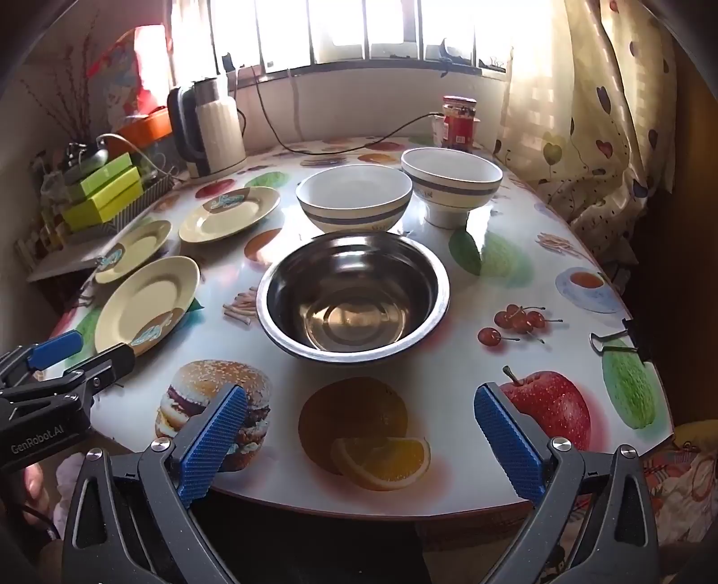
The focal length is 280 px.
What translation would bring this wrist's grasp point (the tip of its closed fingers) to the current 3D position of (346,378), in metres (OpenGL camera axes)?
(-0.009, -0.011, -0.046)

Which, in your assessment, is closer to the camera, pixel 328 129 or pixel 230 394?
pixel 230 394

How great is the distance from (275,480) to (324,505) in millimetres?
32

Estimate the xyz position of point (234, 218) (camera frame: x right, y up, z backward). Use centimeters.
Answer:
(-16.6, 11.6, -33.0)

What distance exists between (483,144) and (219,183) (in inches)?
26.42

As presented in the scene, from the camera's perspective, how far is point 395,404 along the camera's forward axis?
0.160 m

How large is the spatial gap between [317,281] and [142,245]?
1.063 ft

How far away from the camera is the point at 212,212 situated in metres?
0.348

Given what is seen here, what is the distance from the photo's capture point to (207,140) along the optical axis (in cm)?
43.5

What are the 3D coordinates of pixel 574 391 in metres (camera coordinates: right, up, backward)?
(0.154, -0.062, -0.146)

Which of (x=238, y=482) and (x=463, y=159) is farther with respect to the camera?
(x=463, y=159)

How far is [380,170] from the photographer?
0.275 m

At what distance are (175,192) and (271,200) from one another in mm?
358

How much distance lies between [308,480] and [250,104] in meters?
0.835

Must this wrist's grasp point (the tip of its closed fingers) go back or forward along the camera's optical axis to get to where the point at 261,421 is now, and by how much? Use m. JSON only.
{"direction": "forward", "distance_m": 0.026}

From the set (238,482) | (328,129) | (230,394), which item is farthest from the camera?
(328,129)

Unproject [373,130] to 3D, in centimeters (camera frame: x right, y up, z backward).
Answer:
(4.0, 46.5, -63.2)

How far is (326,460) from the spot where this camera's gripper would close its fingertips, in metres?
0.055

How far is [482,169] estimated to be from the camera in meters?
0.272

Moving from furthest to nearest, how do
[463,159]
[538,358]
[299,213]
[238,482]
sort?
[299,213] > [463,159] > [538,358] > [238,482]

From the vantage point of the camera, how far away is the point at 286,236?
0.981 ft

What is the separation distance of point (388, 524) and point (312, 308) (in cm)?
16.0

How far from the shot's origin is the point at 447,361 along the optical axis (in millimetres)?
178

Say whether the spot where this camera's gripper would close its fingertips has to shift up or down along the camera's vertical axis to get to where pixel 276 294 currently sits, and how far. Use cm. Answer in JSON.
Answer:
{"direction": "up", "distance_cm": 4.4}

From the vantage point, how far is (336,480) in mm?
129

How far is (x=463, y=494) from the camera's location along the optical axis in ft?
0.382

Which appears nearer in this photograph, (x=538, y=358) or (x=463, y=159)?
(x=538, y=358)
